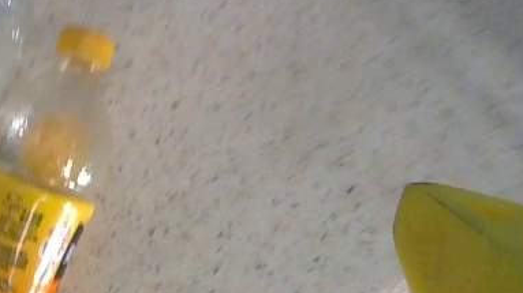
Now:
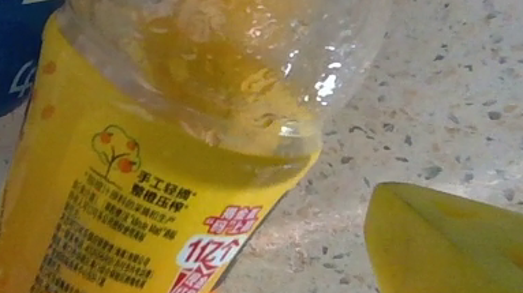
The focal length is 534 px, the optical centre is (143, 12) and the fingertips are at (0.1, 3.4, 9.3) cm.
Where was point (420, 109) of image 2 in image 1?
[141, 201]
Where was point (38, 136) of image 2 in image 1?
out of view
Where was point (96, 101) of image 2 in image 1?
[2, 184]
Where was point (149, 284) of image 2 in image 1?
[27, 267]
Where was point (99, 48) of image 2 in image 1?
[2, 165]
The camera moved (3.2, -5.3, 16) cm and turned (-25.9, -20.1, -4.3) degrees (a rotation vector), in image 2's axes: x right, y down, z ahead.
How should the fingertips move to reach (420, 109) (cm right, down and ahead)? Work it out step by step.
Same point in image 1: (141, 201)
Lens distortion: small
With the camera's turn undone = (141, 201) rotated by (25.9, 20.1, 4.3) degrees = (329, -40)
Disparity in y = -40 − 109 = -149 px
Pixels from centre = -40 − 12 = -52 px
Depth = (focal length × move down − pixels from centre × move ahead) ÷ disparity = (534 × (-5.3) − (-52) × 16) ÷ (-149) = (-2830.2 − (-832)) ÷ (-149) = -1998.2 ÷ (-149) = 13.4 cm
Right of the camera = (x − centre x) × depth ÷ focal length = (420 − 143) × 13.4 ÷ 534 = 7.0 cm
Down from the camera = (y − centre y) × depth ÷ focal length = (109 − 12) × 13.4 ÷ 534 = 2.4 cm
Offset = (right, down, depth) − fingertips = (7.0, 2.4, 13.4) − (0.1, 3.4, 9.3) = (6.9, -1.0, 4.1) cm
Between the fingers? no
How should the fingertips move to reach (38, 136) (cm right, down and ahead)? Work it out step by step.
Same point in image 1: out of view, so can't triangulate
Depth ≈ 10.1 cm
Right of the camera = (x − centre x) × depth ÷ focal length = (38 − 143) × 10.1 ÷ 534 = -2.0 cm
Down from the camera = (y − centre y) × depth ÷ focal length = (136 − 12) × 10.1 ÷ 534 = 2.3 cm
Offset = (right, down, depth) − fingertips = (-2.0, 2.3, 10.1) − (0.1, 3.4, 9.3) = (-2.1, -1.1, 0.8) cm
Between the fingers? maybe
